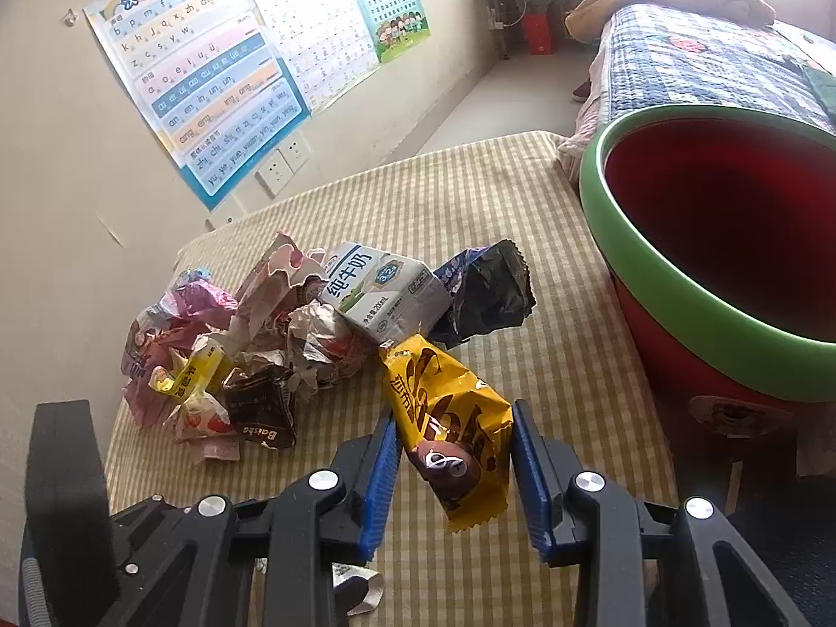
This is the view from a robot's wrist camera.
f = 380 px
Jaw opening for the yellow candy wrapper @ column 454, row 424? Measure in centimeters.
It's about 3.6 cm across.

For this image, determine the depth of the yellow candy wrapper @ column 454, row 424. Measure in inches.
4.6 in or so.

